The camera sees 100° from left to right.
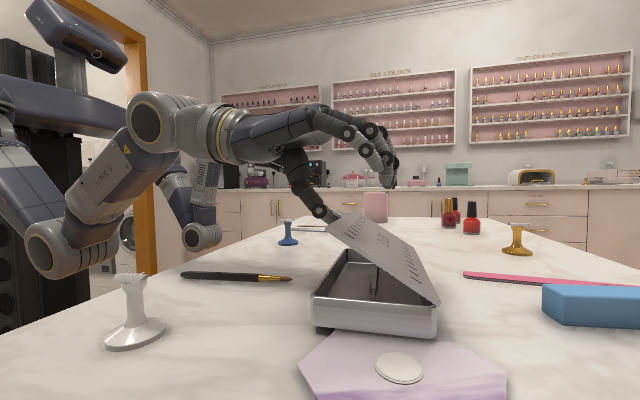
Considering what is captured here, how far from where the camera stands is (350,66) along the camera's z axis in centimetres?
261.0

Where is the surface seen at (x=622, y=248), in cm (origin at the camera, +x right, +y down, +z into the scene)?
(199.2, 31.9, 176.8)

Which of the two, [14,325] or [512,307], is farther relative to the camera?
[14,325]

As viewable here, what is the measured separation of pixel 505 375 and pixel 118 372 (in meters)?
0.226

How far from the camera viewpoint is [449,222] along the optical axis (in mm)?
649

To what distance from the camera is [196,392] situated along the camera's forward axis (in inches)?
5.76

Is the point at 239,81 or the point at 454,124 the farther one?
the point at 239,81

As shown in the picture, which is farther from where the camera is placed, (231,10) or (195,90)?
(195,90)

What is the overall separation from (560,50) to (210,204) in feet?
9.684

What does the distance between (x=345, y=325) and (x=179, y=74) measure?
3003 mm

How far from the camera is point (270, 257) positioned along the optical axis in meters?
0.417

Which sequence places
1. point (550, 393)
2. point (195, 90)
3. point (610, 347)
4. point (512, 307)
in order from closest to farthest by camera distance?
point (550, 393) < point (610, 347) < point (512, 307) < point (195, 90)

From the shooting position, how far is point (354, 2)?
92.67 inches

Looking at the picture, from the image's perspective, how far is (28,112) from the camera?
0.570 m

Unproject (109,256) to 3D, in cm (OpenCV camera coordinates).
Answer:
(-35.8, 9.6, 45.7)

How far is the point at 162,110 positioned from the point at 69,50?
1.989 ft

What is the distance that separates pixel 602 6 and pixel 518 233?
3007 millimetres

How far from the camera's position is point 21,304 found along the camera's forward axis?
0.665m

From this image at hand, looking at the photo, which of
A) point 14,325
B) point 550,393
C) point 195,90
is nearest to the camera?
point 550,393

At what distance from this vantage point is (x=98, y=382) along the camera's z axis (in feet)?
0.508

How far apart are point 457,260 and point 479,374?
260 millimetres

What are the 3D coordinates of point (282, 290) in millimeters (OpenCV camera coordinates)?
(-40, 96, 286)

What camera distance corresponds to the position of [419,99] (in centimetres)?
246.6
